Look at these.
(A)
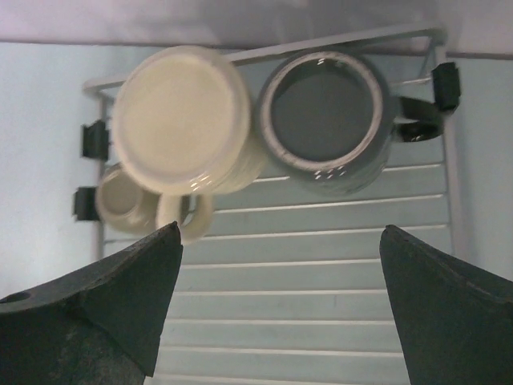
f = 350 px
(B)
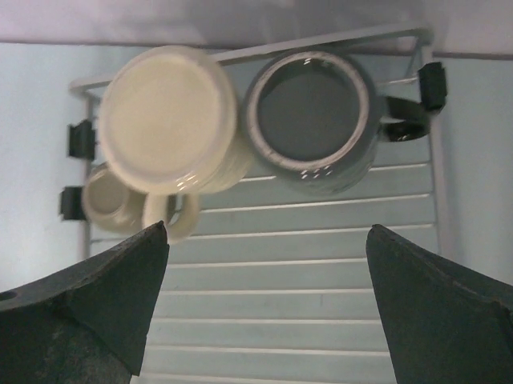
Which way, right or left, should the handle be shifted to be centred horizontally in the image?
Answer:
Right.
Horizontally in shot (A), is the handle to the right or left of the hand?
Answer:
Left.
